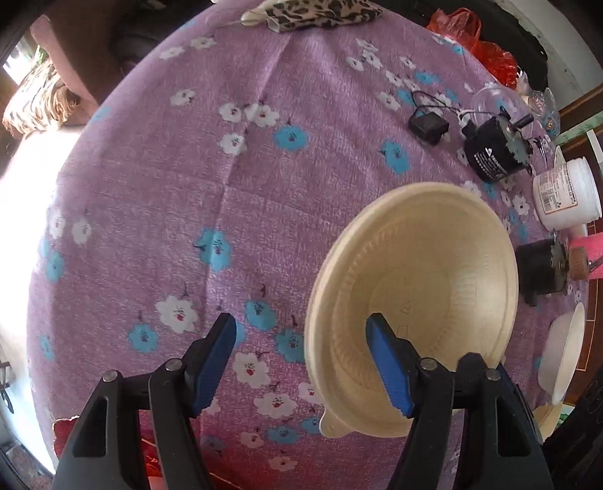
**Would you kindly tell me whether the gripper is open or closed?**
The gripper is open.

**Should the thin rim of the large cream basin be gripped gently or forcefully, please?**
Gently

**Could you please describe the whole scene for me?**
A table is covered with a purple cloth printed with white and blue flowers, and a large cream basin rests on it. Black devices with cables, a white jar and a few other items are gathered along the right side. Black gripper fingers with blue pads reach in from the bottom of the view.

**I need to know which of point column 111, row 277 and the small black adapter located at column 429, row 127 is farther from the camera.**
small black adapter located at column 429, row 127

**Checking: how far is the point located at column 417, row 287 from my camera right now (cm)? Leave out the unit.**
14.4

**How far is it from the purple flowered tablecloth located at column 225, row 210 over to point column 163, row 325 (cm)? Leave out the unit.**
8.3

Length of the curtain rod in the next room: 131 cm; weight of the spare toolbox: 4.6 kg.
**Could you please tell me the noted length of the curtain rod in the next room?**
It is 131 cm.

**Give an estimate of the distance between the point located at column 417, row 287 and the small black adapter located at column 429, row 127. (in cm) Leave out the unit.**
13.4

